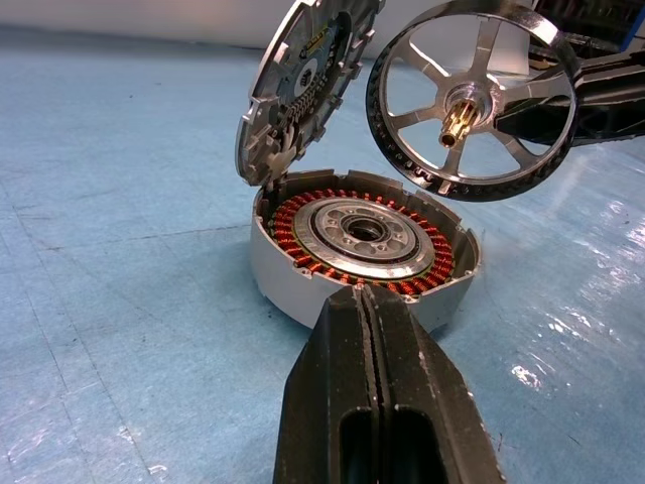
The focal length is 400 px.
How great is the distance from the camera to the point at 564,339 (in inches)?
7.20

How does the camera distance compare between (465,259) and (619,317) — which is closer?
(465,259)

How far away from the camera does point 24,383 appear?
4.57 inches

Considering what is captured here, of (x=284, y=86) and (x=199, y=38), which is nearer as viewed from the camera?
(x=284, y=86)

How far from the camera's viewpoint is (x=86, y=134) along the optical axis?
253 mm

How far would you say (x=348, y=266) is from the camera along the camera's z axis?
0.147m

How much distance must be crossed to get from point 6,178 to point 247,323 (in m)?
0.151

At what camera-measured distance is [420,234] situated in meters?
0.174

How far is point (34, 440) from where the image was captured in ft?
0.343

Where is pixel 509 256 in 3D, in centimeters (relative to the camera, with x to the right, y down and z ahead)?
(11.2, 0.5, 23.6)

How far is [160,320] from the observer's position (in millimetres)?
145

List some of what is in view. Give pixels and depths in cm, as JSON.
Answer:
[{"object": "scalloped silver lid", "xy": [302, 76], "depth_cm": 15.1}]

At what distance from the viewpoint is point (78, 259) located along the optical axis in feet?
0.531

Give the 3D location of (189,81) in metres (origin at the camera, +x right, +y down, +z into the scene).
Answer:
(-0.131, -0.166, 0.390)

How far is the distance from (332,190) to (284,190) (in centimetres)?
2.9

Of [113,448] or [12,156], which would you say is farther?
[12,156]

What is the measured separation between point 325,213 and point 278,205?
0.023 m

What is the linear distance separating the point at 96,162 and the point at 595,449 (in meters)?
0.271
